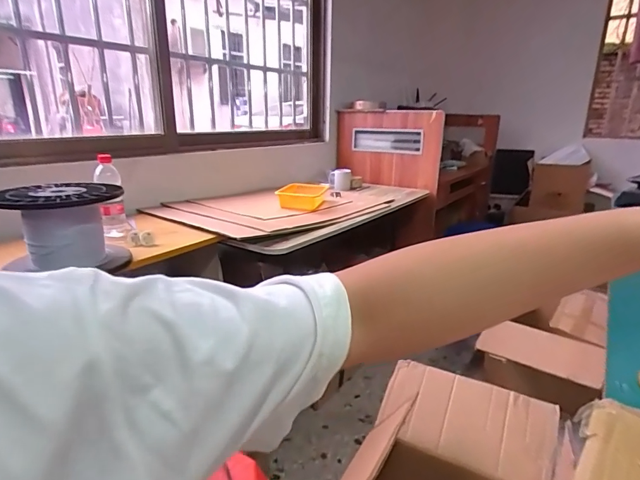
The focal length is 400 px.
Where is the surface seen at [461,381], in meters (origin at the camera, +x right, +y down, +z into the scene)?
(0.377, 0.377, 1.055)

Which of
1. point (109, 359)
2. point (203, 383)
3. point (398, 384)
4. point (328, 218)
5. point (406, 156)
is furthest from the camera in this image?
point (406, 156)

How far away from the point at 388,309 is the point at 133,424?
0.187 meters

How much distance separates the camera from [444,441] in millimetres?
955

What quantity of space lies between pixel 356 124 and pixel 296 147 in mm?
453

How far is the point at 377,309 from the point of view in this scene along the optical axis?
31.1 centimetres

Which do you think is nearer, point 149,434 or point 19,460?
point 19,460

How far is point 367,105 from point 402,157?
35.6cm

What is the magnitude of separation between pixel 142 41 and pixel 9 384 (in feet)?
6.956

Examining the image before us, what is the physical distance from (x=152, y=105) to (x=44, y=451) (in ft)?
6.624

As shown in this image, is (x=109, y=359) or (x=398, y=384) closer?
(x=109, y=359)

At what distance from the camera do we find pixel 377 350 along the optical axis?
0.319 metres

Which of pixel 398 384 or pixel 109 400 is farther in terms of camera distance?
pixel 398 384

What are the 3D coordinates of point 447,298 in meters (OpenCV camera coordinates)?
(0.098, 0.045, 0.304)

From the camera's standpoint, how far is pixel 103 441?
7.97 inches

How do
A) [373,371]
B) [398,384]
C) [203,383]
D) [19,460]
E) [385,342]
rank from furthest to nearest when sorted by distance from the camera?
[373,371] > [398,384] > [385,342] > [203,383] > [19,460]

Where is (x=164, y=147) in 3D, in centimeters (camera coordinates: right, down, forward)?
(-57.9, -34.4, 147.0)

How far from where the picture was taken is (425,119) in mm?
2080

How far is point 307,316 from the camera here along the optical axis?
274mm

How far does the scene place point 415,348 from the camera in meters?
0.317

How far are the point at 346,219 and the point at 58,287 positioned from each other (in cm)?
138.9

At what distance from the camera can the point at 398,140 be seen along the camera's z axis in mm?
2235

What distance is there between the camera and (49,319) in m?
0.195
